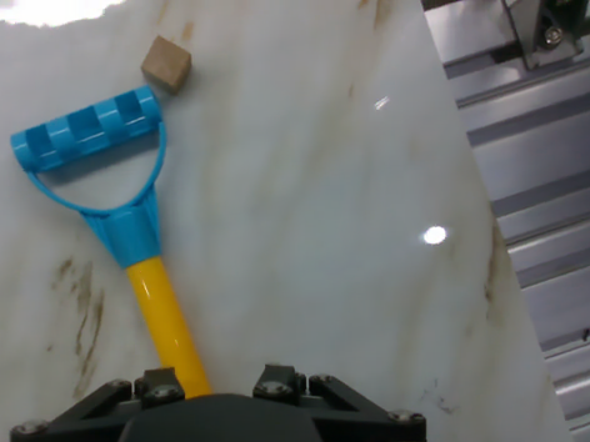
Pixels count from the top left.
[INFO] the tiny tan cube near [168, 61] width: 2.2cm
